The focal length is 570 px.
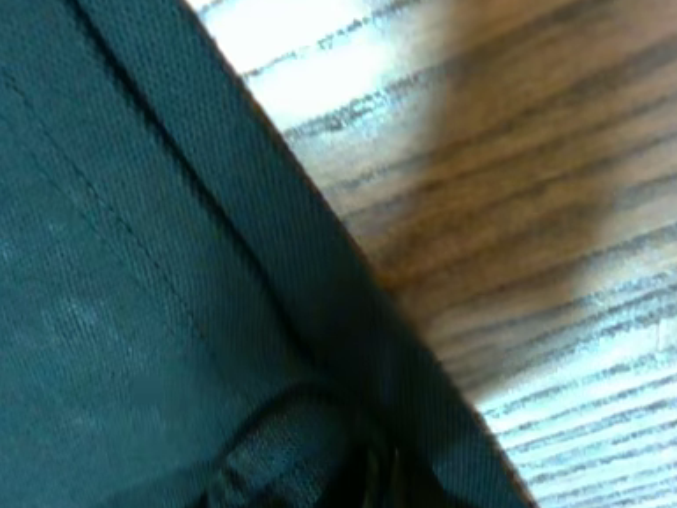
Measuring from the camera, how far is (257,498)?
106mm

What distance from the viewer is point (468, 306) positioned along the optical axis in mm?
85

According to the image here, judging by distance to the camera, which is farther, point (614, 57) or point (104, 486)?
point (104, 486)

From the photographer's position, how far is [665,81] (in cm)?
6.7

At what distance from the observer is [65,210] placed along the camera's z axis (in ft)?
0.288

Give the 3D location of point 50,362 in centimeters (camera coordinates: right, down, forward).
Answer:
(-4.9, 1.9, 10.1)

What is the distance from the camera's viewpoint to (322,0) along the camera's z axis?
0.070 metres

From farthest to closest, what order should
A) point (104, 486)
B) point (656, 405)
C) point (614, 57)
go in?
point (104, 486)
point (656, 405)
point (614, 57)

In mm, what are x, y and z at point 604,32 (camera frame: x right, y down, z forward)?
(32, -26, 66)

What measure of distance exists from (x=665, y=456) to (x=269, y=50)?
89mm

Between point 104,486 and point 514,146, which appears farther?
point 104,486

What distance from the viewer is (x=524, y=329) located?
0.085 meters

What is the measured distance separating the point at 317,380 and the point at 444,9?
0.193ft

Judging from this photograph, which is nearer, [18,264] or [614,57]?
[614,57]

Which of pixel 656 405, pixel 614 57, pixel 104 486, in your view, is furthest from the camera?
pixel 104 486

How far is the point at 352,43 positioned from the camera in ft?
0.235

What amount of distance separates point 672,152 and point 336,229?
4.6cm

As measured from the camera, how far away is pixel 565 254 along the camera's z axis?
0.258 feet

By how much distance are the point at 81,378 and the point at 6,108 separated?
0.046 meters

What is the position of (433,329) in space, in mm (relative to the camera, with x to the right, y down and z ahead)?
(15, 12, 88)

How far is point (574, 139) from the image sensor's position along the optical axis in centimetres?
7.2
